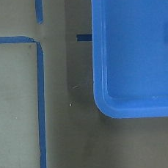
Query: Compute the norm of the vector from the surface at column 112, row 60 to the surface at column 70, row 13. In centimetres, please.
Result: 9.6 cm
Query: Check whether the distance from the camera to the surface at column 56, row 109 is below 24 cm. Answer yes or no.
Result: no
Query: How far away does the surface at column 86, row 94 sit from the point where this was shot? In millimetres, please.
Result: 524 mm
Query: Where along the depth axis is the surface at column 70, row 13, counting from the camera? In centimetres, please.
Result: 50.4 cm
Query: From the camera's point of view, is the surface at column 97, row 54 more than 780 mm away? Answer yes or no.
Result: no
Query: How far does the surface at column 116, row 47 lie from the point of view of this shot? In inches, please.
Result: 20.5 in
